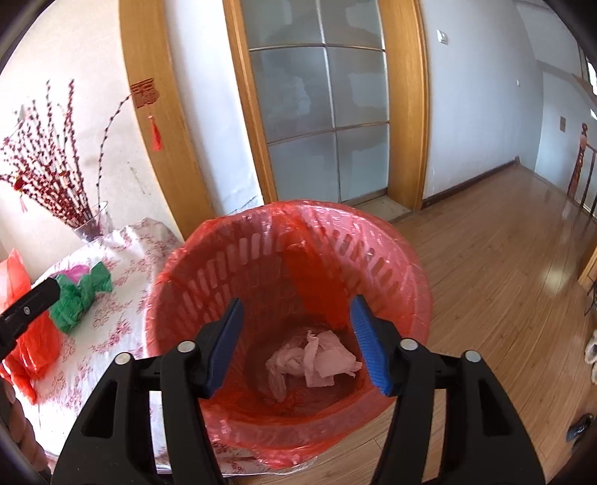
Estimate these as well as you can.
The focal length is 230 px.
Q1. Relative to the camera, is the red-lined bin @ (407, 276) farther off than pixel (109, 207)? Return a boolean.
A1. false

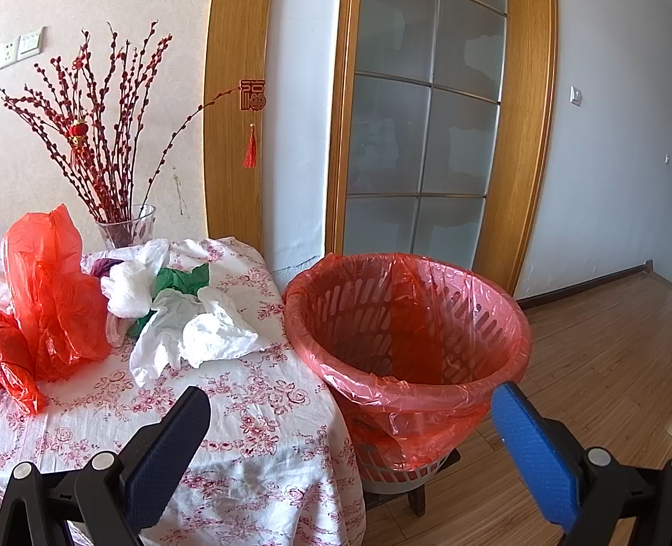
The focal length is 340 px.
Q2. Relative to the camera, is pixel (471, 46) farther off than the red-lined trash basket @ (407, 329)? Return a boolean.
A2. true

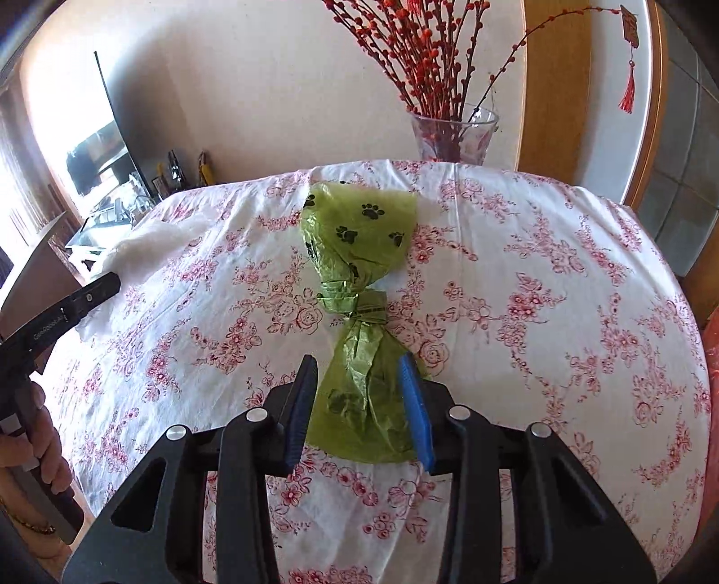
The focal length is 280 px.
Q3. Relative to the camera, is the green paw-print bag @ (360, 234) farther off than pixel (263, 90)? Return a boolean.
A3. false

